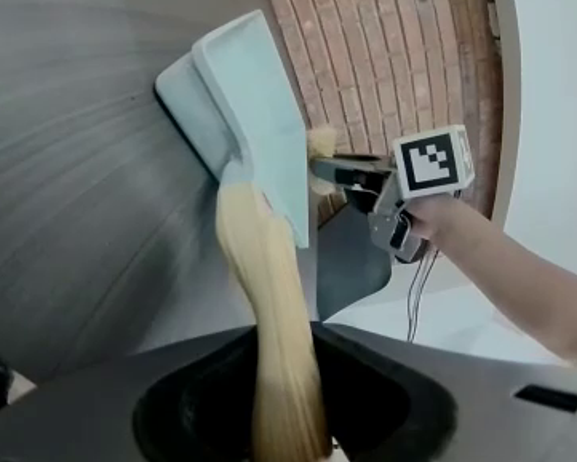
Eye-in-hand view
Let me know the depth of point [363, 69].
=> Approx. 62 centimeters.
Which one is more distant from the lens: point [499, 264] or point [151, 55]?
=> Point [499, 264].
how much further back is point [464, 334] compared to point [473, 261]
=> Approx. 90 centimeters.
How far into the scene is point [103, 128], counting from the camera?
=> Approx. 7 centimeters.
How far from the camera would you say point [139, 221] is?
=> Approx. 8 centimeters.
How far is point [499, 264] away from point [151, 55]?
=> Approx. 34 centimeters.
